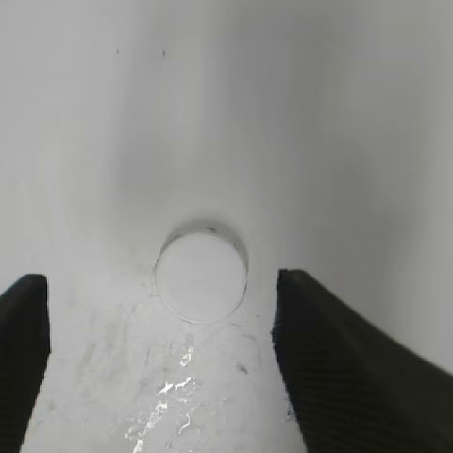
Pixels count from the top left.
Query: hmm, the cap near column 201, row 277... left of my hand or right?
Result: right
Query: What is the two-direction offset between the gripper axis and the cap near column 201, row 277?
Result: right 0.7 inches and down 1.5 inches
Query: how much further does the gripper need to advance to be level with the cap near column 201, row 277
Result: 2.8 inches
